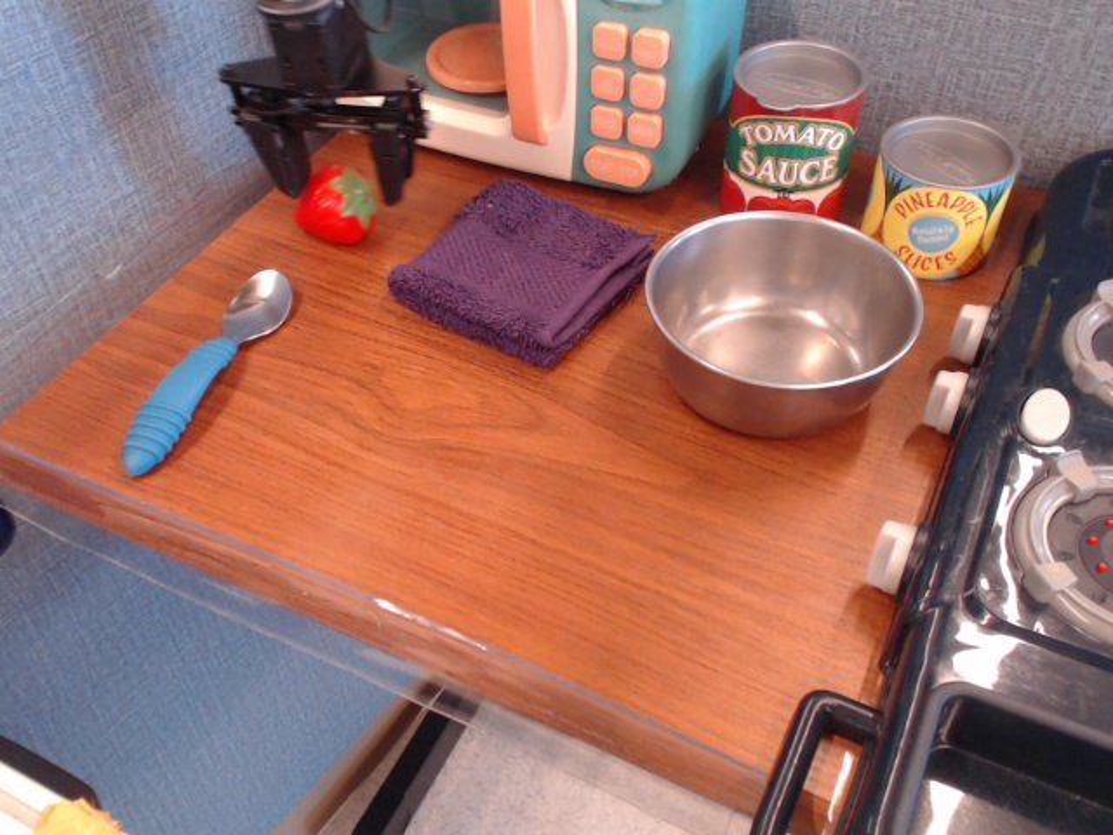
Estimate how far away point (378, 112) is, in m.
0.513
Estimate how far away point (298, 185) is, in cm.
55.4
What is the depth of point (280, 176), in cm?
54.0
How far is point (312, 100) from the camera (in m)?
0.497
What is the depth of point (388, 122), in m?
0.502
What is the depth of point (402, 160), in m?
0.516
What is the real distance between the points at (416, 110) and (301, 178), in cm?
8.8
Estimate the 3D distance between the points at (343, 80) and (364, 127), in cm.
2.7
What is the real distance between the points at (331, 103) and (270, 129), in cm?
3.2
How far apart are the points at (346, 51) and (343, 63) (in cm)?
0.7
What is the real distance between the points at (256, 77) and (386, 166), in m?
0.073
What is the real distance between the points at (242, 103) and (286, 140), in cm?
2.8
